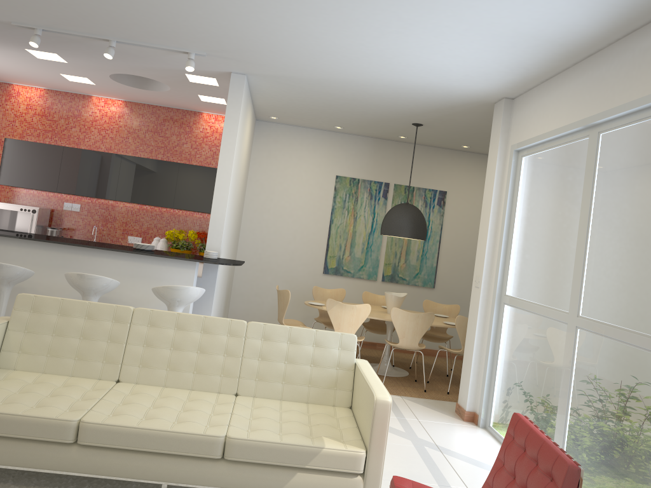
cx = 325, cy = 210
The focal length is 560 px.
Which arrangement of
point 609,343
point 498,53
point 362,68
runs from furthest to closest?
point 362,68 > point 498,53 > point 609,343

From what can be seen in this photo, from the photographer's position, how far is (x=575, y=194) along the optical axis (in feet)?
14.0

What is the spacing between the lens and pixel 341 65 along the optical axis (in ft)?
17.4

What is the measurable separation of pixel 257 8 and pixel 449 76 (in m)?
1.94

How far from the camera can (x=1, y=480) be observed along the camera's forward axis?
3114 millimetres

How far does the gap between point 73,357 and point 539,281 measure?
3.58 m

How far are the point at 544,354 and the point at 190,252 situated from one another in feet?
16.7

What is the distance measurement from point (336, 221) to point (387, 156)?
1.27 metres

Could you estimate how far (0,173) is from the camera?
7844mm

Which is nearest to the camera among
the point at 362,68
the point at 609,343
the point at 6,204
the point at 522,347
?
the point at 609,343

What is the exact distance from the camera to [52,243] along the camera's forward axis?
5.10 metres

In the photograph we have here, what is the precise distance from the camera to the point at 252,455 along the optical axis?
3.05m

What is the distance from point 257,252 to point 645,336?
593 cm

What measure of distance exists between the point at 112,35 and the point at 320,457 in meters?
4.25

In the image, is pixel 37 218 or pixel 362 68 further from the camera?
pixel 37 218

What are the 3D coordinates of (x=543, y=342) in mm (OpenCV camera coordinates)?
(1720, 1038, 4446)

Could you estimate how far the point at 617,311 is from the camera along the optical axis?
355cm

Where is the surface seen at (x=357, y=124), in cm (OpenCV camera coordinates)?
(45, -120, 788)

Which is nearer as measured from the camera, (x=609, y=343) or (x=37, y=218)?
(x=609, y=343)

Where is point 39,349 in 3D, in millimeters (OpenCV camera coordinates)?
(-1889, 920, 3721)

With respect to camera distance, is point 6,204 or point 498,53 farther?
point 6,204

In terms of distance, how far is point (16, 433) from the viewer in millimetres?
2958

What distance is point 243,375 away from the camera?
382cm
